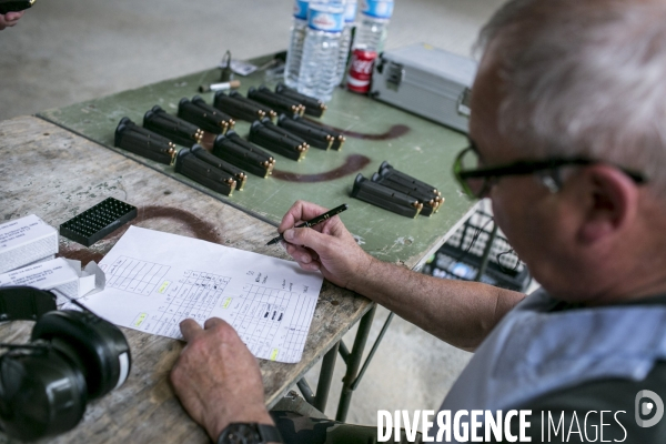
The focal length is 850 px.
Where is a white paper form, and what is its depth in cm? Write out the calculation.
Pixel: (208, 291)
Endpoints: (101, 266), (312, 311)
Size in pixels = sqrt((312 - 101)^2 + (311 - 266)^2) = 216 px
True size ≈ 30.4 cm
Distance from the camera = focal length * true size / size in pixels = 850 * 30.4 / 216 = 119.6 cm
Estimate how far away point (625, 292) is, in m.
0.963
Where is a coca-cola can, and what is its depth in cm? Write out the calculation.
Pixel: (361, 70)
Endpoints: (356, 91), (364, 50)
Size in pixels = sqrt((364 - 356)^2 + (91 - 50)^2) = 42 px
True size ≈ 9.3 cm
Distance from the camera = focal length * true size / size in pixels = 850 * 9.3 / 42 = 188.2 cm
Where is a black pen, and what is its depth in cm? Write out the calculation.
Pixel: (313, 221)
Endpoints: (266, 244), (346, 205)
Size in pixels = sqrt((346 - 266)^2 + (244 - 205)^2) = 89 px
True size ≈ 13.5 cm
Distance from the camera = focal length * true size / size in pixels = 850 * 13.5 / 89 = 128.9 cm
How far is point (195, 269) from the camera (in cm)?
123.2
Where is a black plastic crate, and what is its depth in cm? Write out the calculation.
Pixel: (472, 256)
Endpoints: (442, 245), (528, 272)
Size in pixels = sqrt((528 - 442)^2 + (272 - 245)^2) = 90 px
True size ≈ 22.1 cm
Distance from the camera = focal length * true size / size in pixels = 850 * 22.1 / 90 = 208.7 cm
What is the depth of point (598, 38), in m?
0.904
